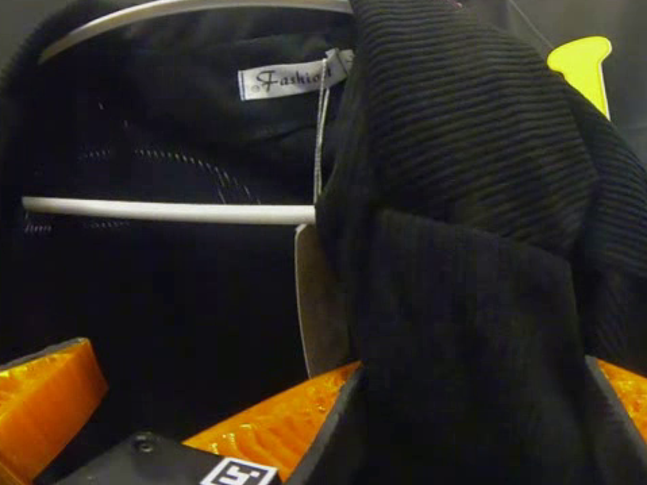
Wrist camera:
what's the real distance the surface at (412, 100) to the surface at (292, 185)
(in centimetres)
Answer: Somewhere around 7.8 centimetres.
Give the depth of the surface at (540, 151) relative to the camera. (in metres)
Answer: Approximately 0.115 metres.
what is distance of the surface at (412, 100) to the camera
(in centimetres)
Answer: It's about 11.8 centimetres away.
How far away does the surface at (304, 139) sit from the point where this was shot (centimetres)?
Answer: Roughly 17.4 centimetres.
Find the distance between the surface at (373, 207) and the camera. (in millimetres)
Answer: Estimated at 124 millimetres.
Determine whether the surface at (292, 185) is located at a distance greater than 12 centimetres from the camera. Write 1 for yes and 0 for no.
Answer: 1
